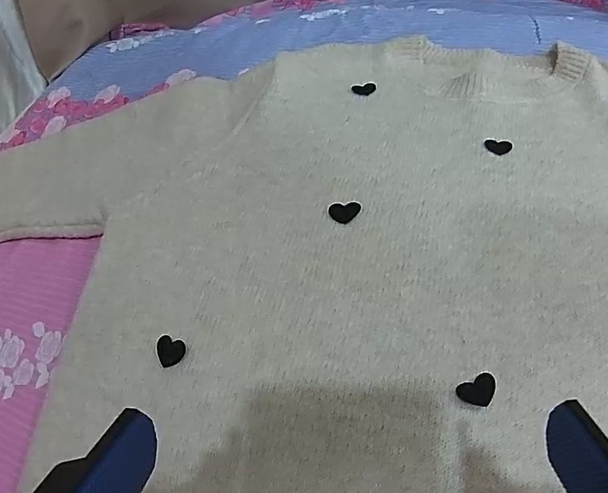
### closest to cam between the cream knit sweater at (428, 292) and the spot at (203, 141)?
cream knit sweater at (428, 292)

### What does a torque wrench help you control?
It helps you control how tightly a bolt or nut is turned.

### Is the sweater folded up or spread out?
Spread out flat

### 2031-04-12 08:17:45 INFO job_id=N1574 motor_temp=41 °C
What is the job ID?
The job ID is N1574.

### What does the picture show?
A cream knit sweater with black hearts lies on a pink and blue floral sheet, with two dark gripper tips at the bottom edge.

### If I'm looking through this camera, how far away is the spot at (401, 284)? In millimeters, please. Leave out the unit.
266

